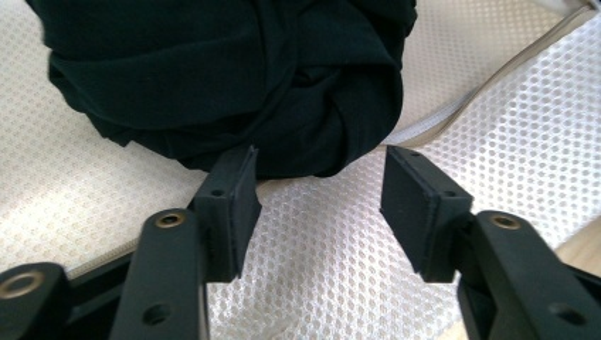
The z-distance from the camera to pixel [428, 27] is 8.1in.
The extra depth of the dark cloth @ [234, 78] over pixel [50, 292] is 1.7in.
Of pixel [522, 210] and pixel [562, 264], the shallower in depth is pixel [562, 264].
Taking depth into account, pixel [51, 166] and the dark cloth @ [234, 78] are 3.6in apart.
